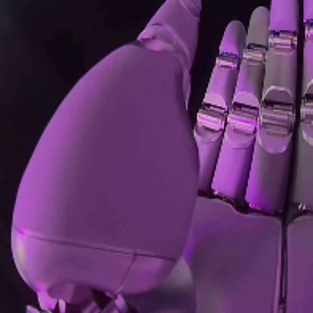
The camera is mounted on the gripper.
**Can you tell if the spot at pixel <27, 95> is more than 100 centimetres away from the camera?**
no

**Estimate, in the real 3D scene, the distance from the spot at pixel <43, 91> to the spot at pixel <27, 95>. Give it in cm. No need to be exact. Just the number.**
9

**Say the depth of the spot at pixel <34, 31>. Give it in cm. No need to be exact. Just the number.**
82

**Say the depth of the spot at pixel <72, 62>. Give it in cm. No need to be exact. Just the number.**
75

